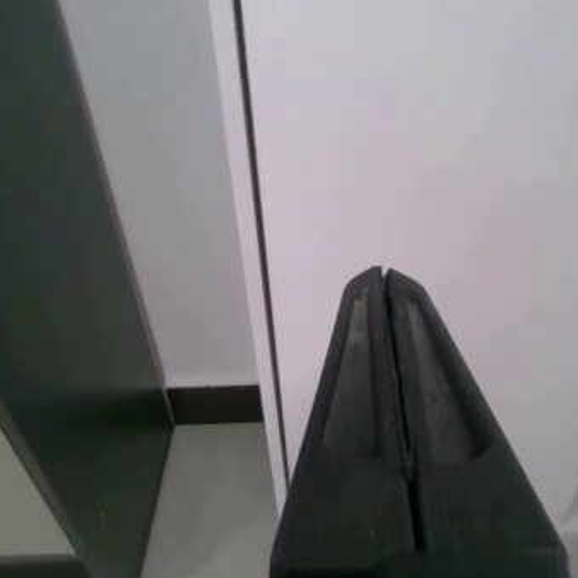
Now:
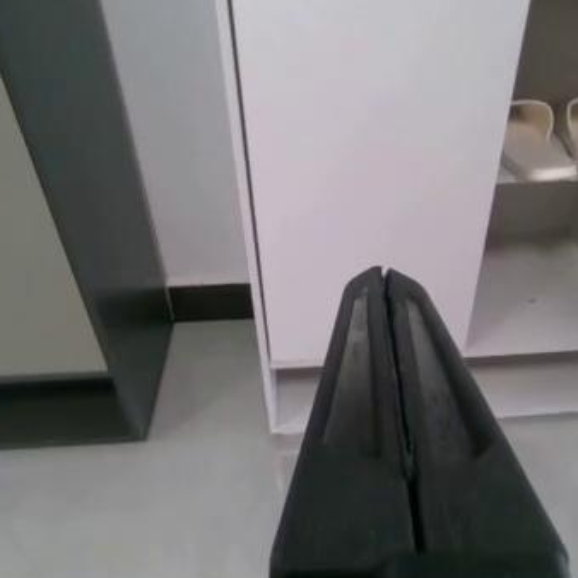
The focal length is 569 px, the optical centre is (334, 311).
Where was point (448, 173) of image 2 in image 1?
[575, 338]
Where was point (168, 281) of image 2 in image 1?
[166, 381]
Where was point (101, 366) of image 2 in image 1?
[64, 547]
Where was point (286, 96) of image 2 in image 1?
[334, 241]
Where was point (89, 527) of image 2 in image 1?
out of view
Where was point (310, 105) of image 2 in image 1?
[372, 253]
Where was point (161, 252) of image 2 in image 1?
[157, 349]
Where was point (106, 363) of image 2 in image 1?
[71, 543]
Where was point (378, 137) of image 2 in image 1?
[476, 294]
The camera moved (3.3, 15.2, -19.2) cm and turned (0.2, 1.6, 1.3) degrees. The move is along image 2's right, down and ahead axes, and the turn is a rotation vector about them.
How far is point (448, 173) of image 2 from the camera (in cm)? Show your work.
In image 1: (575, 338)
Lens distortion: small
With the camera's turn undone = (575, 338) rotated by (-0.2, -1.6, -1.3) degrees = (557, 334)
Disparity in y = 334 - 173 = 161 px
Pixels from centre = 334 - 311 = 23 px
Depth = (focal length * move down - pixels from centre * move ahead) / disparity = (569 * 15.2 - 23 * (-19.2)) / 161 = (8648.8 - (-441.6)) / 161 = 9090.4 / 161 = 56.5 cm
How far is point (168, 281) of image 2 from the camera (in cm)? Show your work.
In image 1: (166, 381)
Lens distortion: small
With the camera's turn undone = (166, 381) rotated by (-0.2, -1.6, -1.3) degrees = (150, 388)
Disparity in y = 388 - 281 = 107 px
Pixels from centre = 388 - 311 = 77 px
Depth = (focal length * move down - pixels from centre * move ahead) / disparity = (569 * 15.2 - 77 * (-19.2)) / 107 = (8648.8 - (-1478.4)) / 107 = 10127.2 / 107 = 94.6 cm
